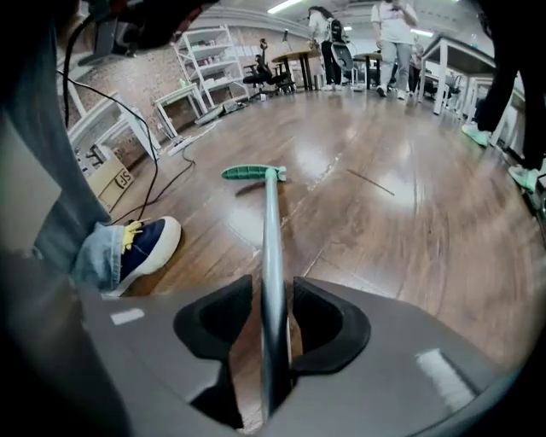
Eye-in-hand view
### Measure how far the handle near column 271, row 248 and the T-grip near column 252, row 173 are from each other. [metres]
~0.173m

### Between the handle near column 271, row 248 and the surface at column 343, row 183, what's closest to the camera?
the handle near column 271, row 248

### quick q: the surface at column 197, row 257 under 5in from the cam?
no

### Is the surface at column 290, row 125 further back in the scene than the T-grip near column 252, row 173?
yes

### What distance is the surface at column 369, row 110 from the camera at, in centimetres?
~45.8cm

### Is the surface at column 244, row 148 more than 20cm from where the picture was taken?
yes

